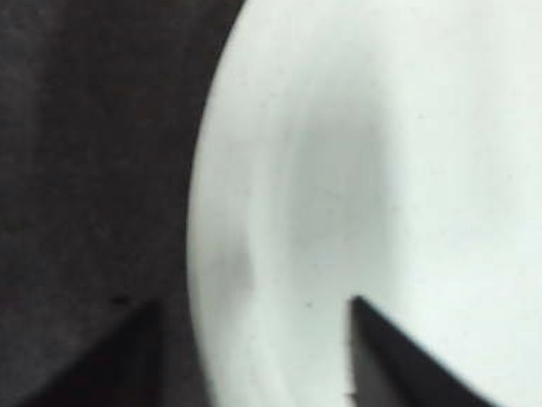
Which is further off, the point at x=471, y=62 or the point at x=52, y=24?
The point at x=471, y=62.
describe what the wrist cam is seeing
A white, round-edged dish that looks like a plate sits on a dark surface, with two blurry dark gripper fingers at the bottom of the frame.
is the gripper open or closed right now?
It's open, with a clear gap between the two fingers.
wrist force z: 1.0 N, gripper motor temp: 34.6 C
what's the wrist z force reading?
1.0 N
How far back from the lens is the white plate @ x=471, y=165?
16.1cm.
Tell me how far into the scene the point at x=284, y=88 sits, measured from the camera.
14.1cm.
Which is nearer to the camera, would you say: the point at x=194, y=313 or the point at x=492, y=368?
The point at x=194, y=313.
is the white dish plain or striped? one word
Plain
